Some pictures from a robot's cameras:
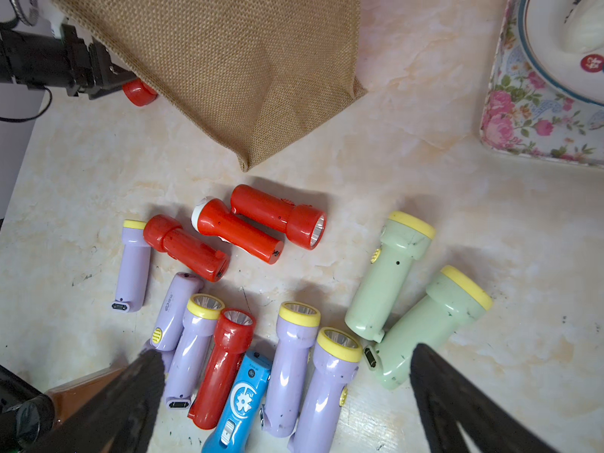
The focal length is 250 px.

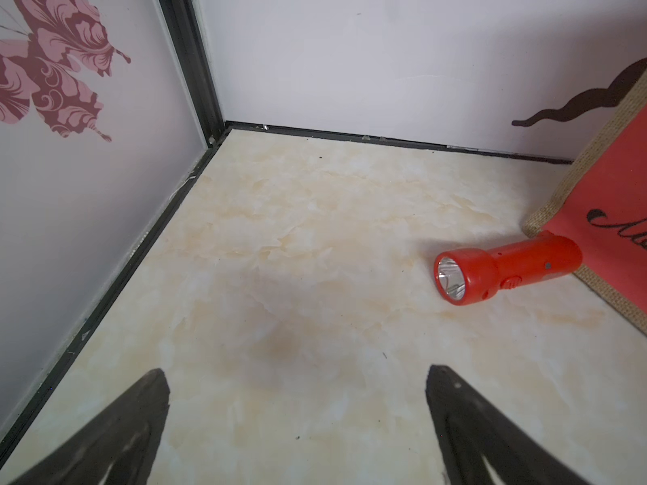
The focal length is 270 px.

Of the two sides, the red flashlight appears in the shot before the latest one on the left.
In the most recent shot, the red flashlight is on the right.
